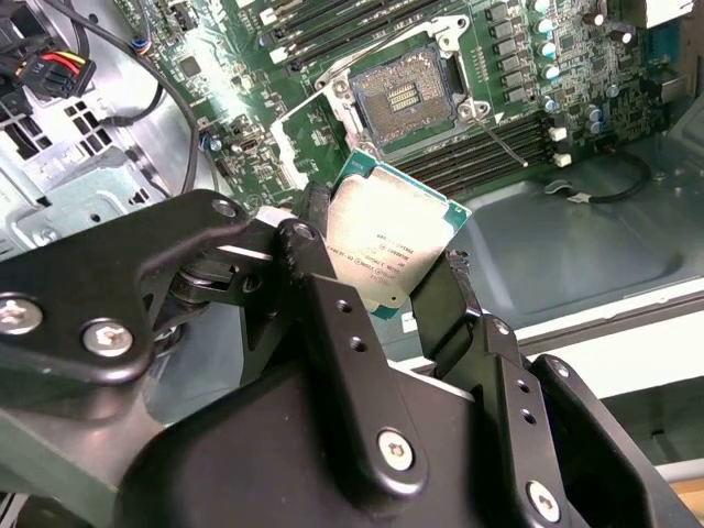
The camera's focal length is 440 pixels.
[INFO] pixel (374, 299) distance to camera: 157 millimetres
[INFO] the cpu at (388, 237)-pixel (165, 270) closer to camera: pixel (165, 270)
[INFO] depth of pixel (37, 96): 264 millimetres
